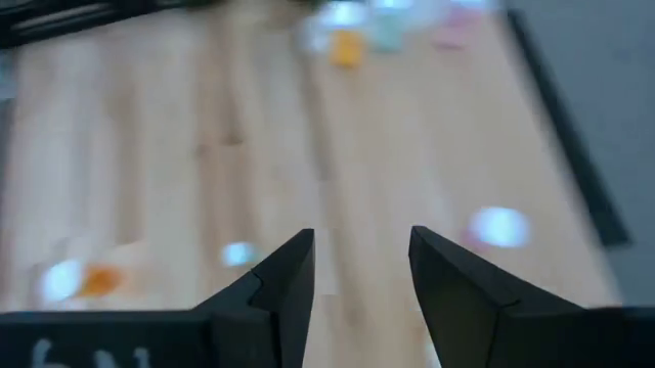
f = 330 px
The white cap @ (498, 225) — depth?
27 centimeters
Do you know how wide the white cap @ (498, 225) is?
4 centimeters
